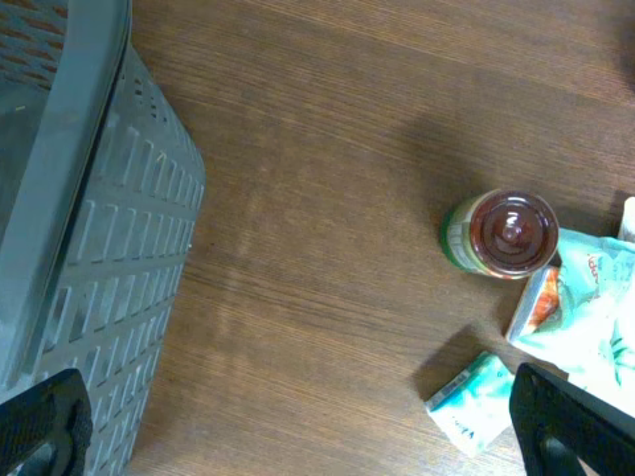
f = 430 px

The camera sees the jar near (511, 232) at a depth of 31.8 centimetres.
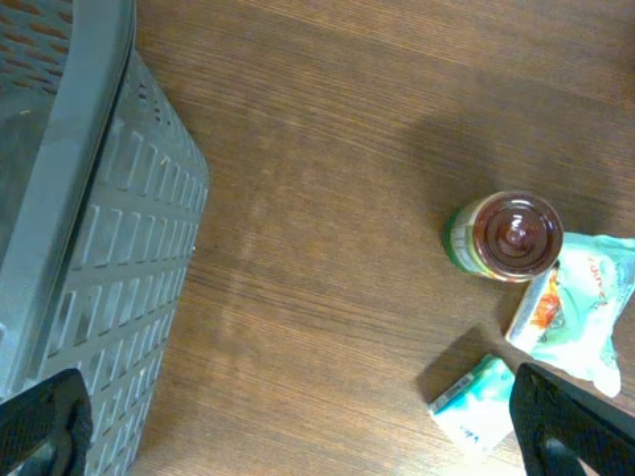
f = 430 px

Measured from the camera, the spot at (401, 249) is 39.6 centimetres away.
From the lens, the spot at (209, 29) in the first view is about 41.2 centimetres away.
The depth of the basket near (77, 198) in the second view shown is 12.7 centimetres.
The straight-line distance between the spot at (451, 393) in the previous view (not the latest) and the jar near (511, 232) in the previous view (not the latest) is 15.1 centimetres.
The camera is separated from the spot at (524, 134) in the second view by 39.7 centimetres.
